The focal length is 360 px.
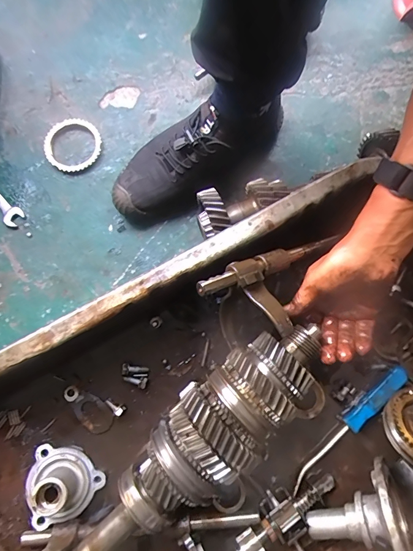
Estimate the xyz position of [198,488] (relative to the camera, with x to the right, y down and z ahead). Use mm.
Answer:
(-8, 213, 365)

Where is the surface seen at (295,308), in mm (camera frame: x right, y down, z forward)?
(97, 37, 401)

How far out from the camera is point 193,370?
0.450m

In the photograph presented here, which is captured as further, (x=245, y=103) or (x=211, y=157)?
(x=211, y=157)

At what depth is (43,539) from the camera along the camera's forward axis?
39.5 cm

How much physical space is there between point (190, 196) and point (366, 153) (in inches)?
9.12

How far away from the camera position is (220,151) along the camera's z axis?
0.436 metres

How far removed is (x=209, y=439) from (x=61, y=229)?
1.079 feet

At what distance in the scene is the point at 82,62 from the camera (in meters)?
0.532

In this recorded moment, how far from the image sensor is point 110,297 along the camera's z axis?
0.367m

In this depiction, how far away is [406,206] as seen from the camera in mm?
335

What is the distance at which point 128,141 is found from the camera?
1.689 ft

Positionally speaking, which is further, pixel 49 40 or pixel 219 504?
pixel 49 40

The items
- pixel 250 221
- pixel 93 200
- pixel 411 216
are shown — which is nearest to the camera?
pixel 411 216

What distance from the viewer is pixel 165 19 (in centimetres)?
56.0

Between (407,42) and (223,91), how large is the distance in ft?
1.189

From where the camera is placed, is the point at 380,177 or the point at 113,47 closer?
the point at 380,177

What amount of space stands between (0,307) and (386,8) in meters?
0.715

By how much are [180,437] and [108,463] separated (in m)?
0.133

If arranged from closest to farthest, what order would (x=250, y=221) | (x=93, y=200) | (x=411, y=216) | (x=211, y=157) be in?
(x=411, y=216), (x=250, y=221), (x=211, y=157), (x=93, y=200)

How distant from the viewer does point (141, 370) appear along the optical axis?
1.442 feet

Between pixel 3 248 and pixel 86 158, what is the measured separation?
163mm

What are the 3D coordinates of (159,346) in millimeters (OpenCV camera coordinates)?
(-58, 86, 443)
